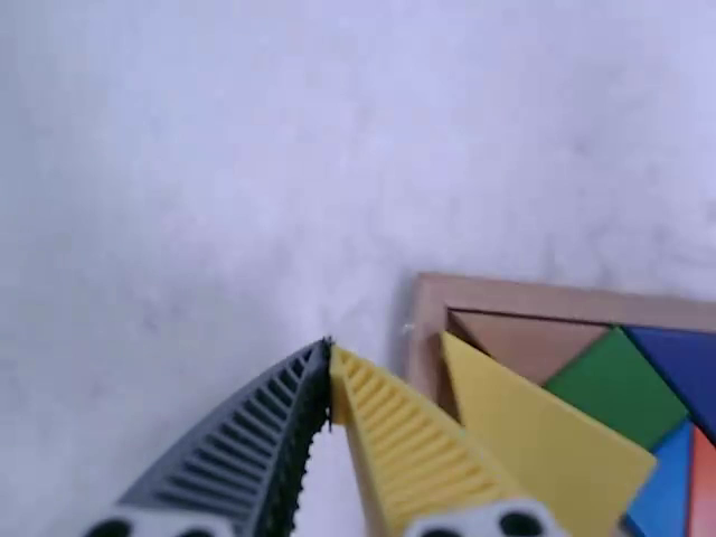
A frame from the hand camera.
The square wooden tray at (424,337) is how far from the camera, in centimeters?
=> about 13.7 cm
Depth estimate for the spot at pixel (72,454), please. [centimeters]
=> about 13.7 cm
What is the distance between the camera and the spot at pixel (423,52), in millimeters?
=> about 148 mm
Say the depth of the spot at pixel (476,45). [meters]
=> about 0.149 m
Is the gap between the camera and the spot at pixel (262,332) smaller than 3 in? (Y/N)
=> N
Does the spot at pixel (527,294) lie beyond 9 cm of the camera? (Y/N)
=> Y
